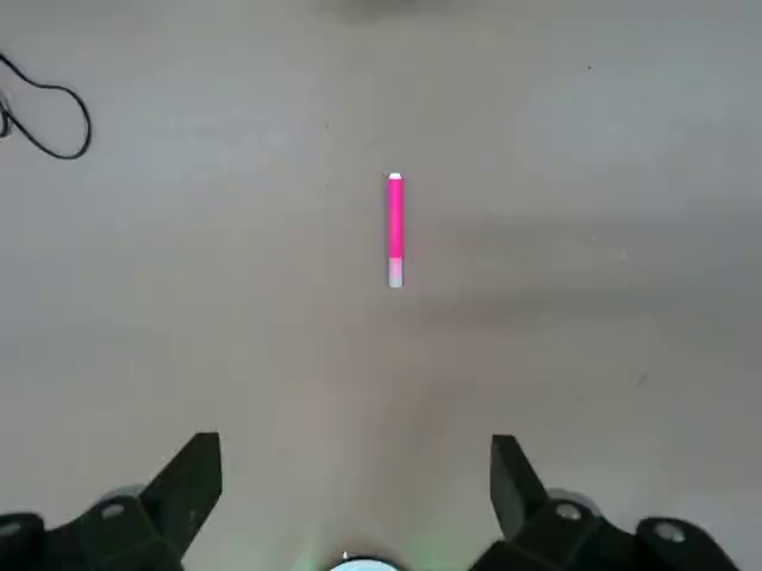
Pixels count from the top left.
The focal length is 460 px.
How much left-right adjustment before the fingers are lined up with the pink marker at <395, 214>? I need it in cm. right: 1.6
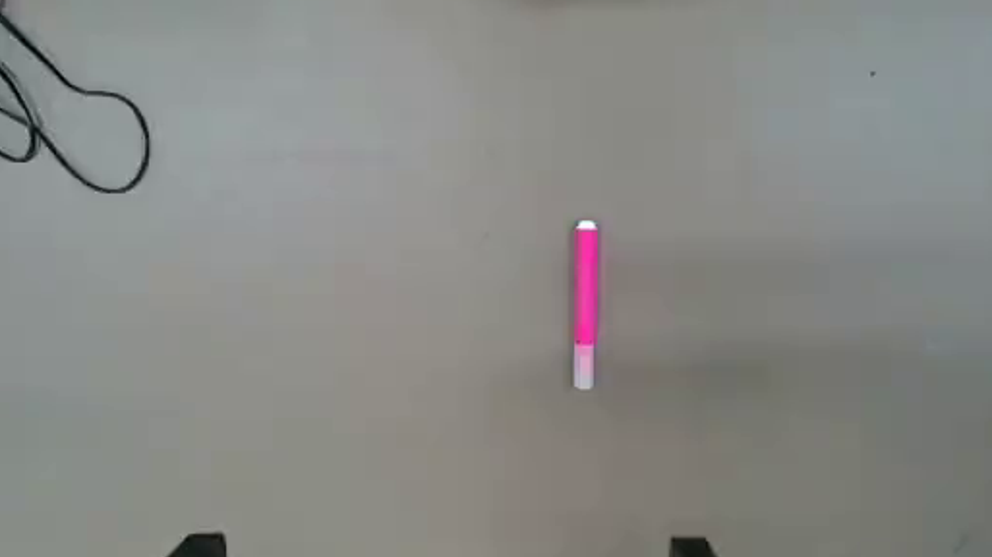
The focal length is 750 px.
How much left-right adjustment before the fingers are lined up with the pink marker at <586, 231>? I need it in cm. right: 7.3
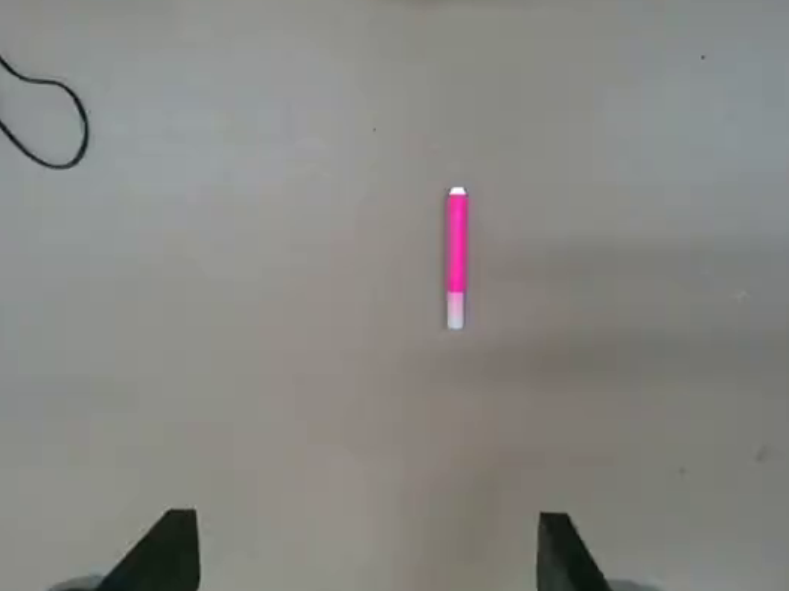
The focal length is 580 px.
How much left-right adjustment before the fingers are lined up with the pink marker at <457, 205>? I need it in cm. right: 5.2
